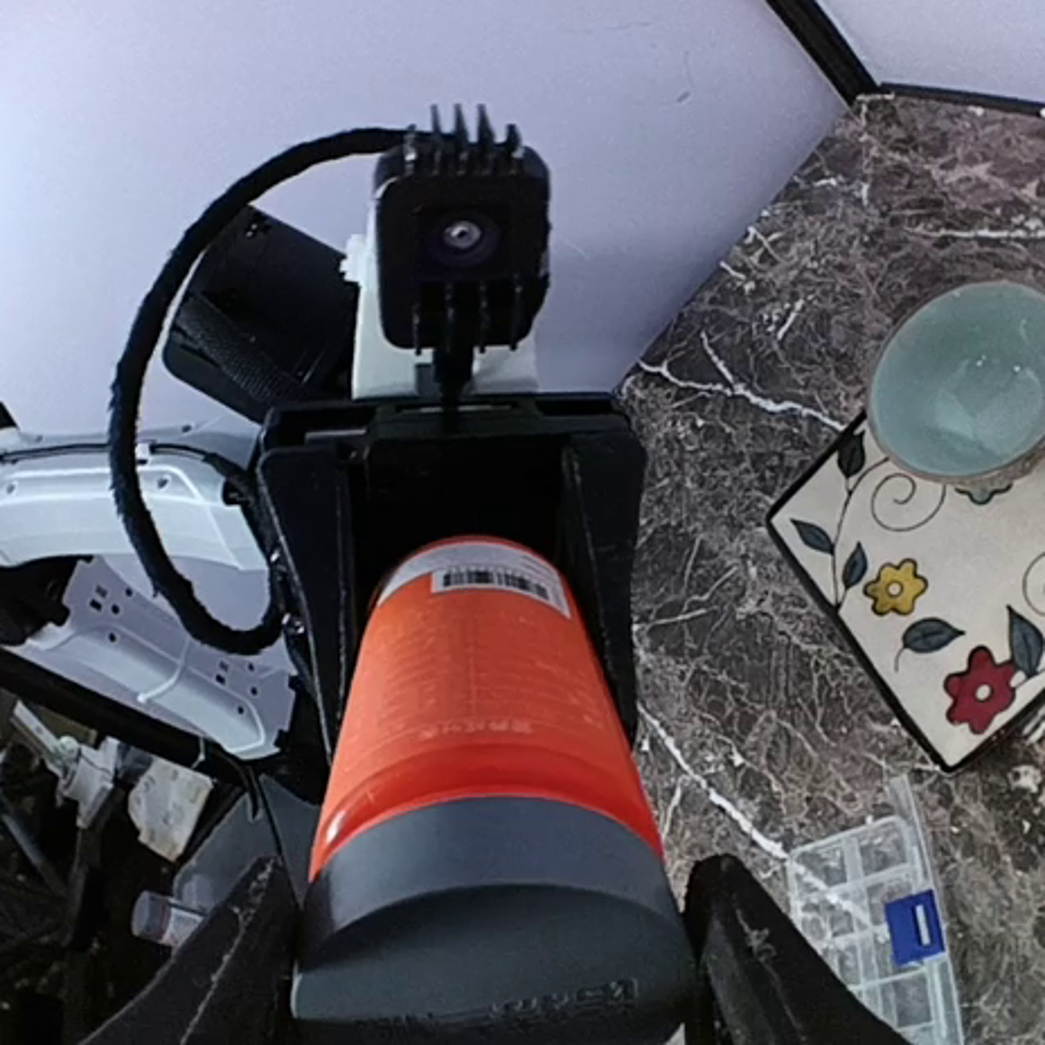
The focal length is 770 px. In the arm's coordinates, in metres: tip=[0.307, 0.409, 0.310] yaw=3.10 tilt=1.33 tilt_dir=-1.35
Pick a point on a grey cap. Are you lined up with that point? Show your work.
Grey cap: pixel (489, 933)
Spot straight below the gripper: (495, 897)
Offset right in the picture ≈ 0.012 m
Offset up in the picture ≈ -0.009 m
Picture right, in the arm's axes = (cos(yaw), sin(yaw)) = (cos(3.10), sin(3.10)) = (-0.999, 0.042)
Picture up, in the arm's axes = (-sin(yaw), cos(yaw)) = (-0.042, -0.999)
Move = offset right × picture right + offset up × picture up = 0.012 × (-0.999, 0.042) + (-0.009) × (-0.042, -0.999) = (-0.012, 0.009) m
Target = tip + move = (0.307, 0.409) + (-0.012, 0.009) = (0.295, 0.418) m
Length of the move = √((-0.012)² + 0.009²) = 0.015 m
Lined up (within 0.02 m)? 0.015 < 0.02, so yes
